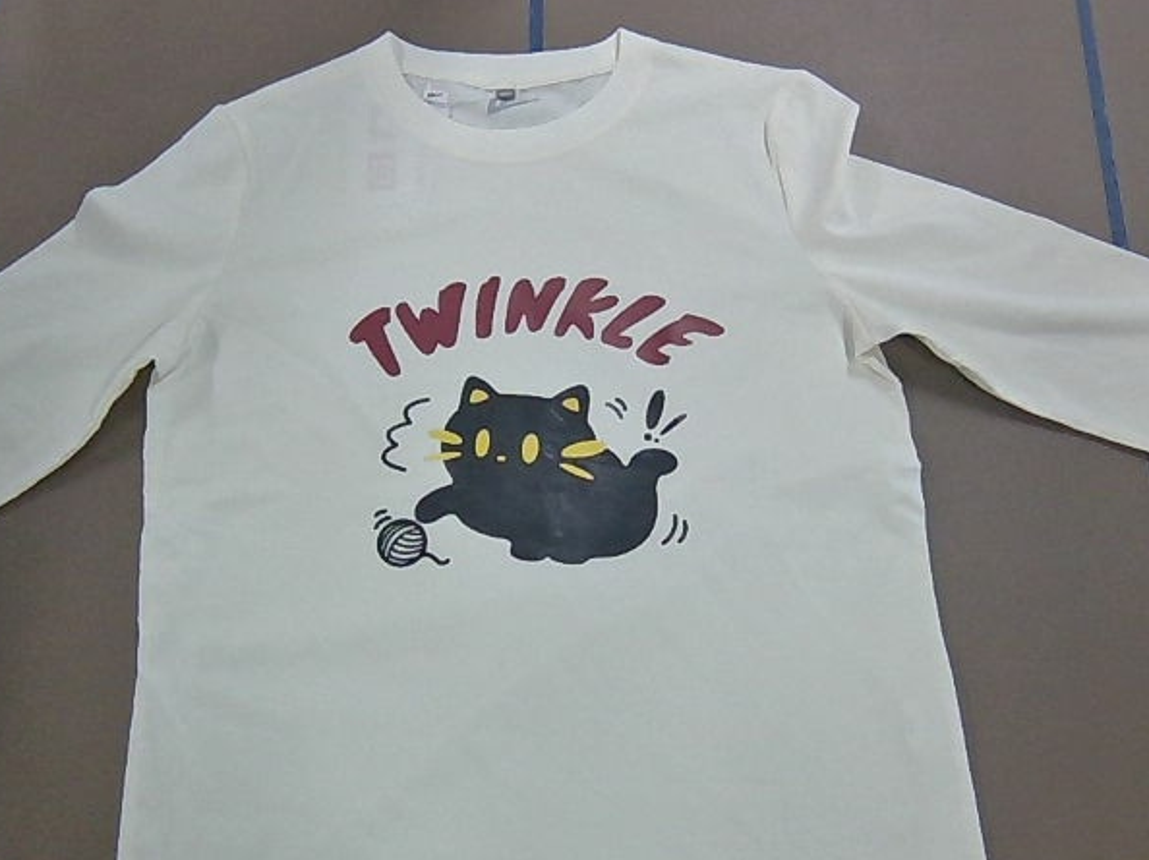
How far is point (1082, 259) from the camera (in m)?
0.92
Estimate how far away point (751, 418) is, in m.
0.88
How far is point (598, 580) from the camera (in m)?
0.83
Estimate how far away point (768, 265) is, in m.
0.91
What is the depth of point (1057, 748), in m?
0.80
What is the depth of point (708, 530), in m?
0.85
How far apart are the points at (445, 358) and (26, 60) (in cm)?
39.1
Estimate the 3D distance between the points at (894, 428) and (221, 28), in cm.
56.1
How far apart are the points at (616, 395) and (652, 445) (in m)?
0.04
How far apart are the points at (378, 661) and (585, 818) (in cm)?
15.5
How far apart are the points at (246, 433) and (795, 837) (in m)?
0.42
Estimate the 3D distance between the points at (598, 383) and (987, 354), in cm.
25.8
